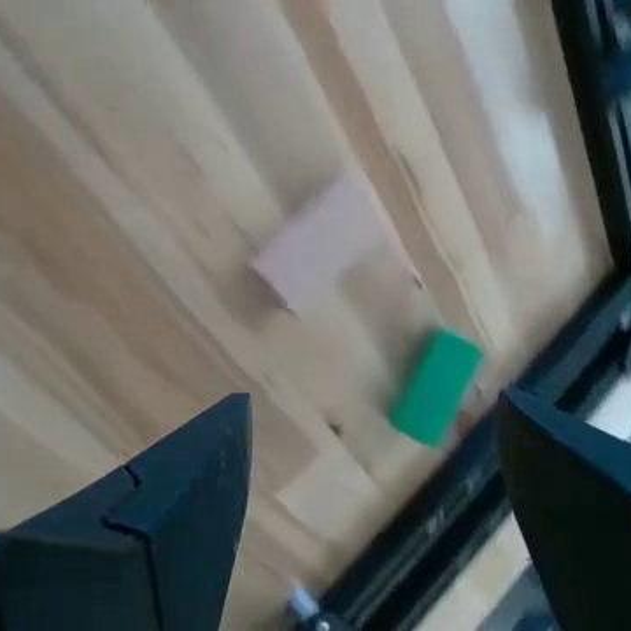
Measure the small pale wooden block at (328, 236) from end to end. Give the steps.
True size: about 6.4 cm
Edges: (272, 287), (369, 200)
Size in the image = sqrt((369 - 272)^2 + (287 - 200)^2) = 130 px
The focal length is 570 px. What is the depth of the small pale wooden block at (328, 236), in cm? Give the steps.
Depth = focal length * true size / size in the image = 570 * 6.4 / 130 = 28.1 cm
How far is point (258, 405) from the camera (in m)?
0.280
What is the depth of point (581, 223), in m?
0.387
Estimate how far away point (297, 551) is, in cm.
32.6
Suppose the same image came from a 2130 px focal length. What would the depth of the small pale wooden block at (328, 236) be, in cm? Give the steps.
Depth = focal length * true size / size in the image = 2130 * 6.4 / 130 = 104.9 cm
